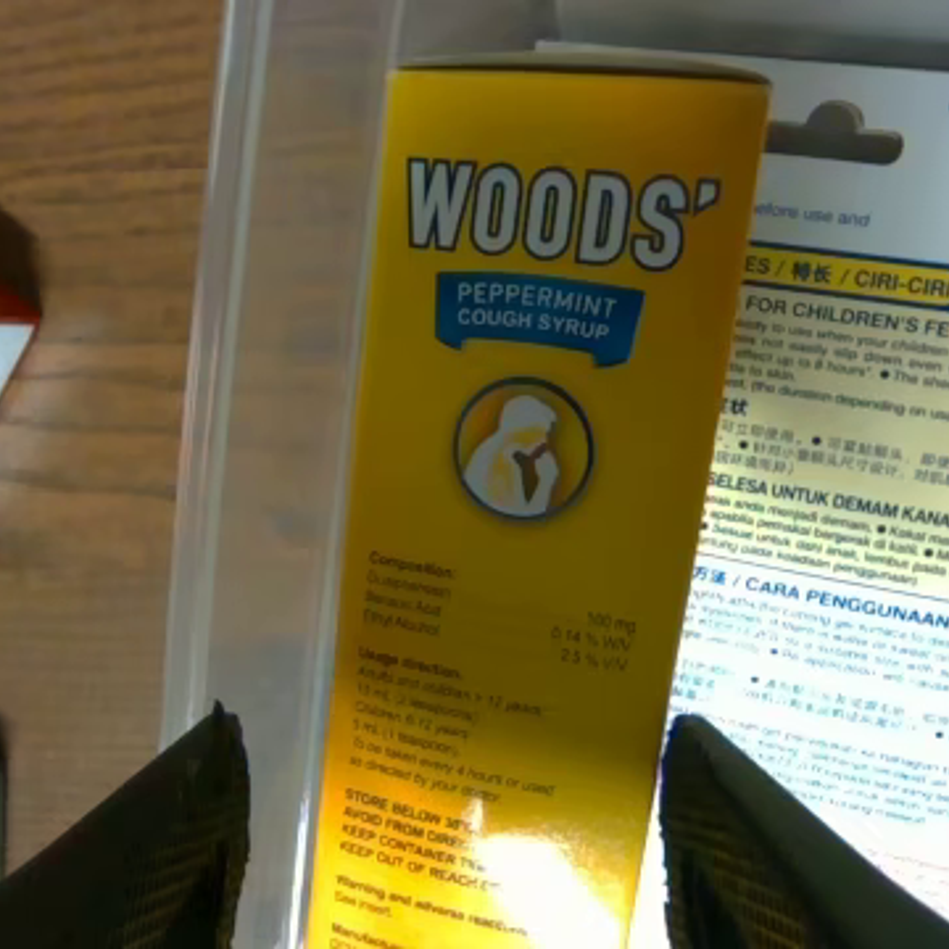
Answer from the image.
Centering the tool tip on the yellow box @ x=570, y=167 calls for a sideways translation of 0.012 meters right.
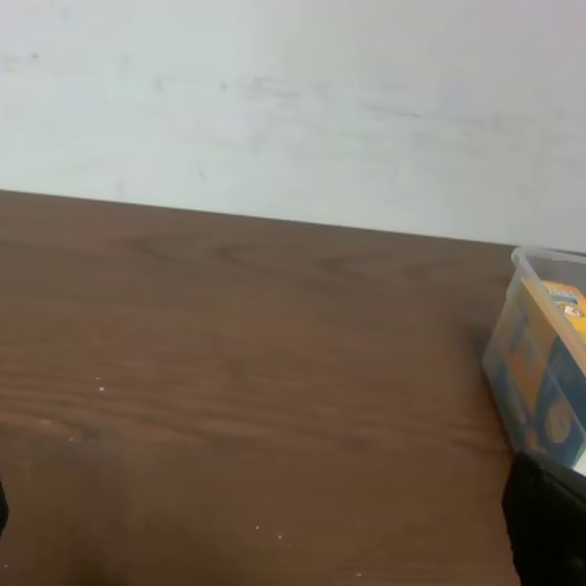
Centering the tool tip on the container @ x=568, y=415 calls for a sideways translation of 0.187 meters right.
